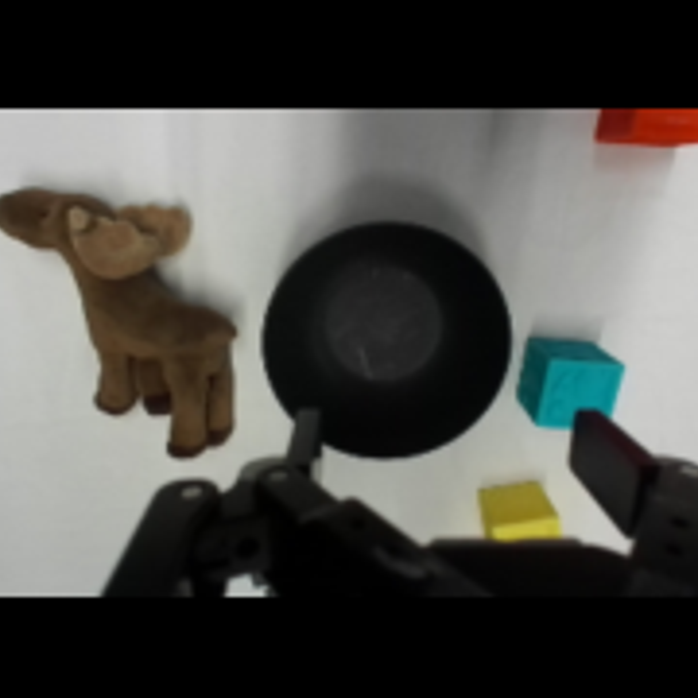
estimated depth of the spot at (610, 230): 0.35 metres
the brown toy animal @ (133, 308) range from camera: 0.34 metres
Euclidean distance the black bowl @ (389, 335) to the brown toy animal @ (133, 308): 0.19 metres
